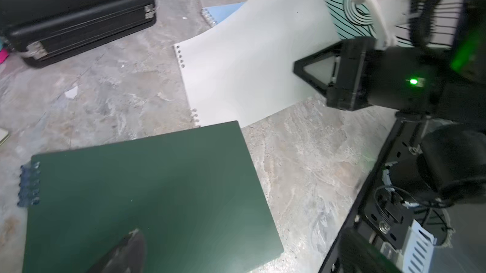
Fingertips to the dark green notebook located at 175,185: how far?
approximately 7.7 inches
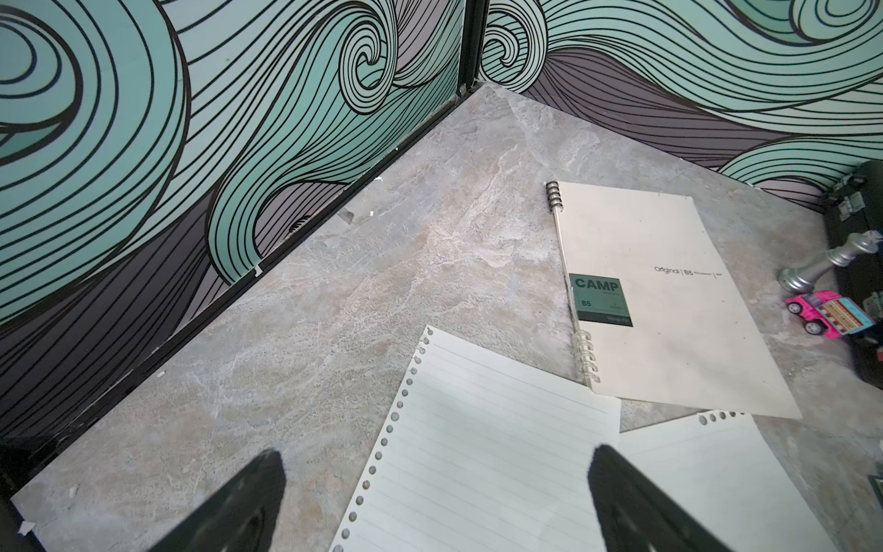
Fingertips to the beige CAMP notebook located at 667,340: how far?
approximately 12.0 inches
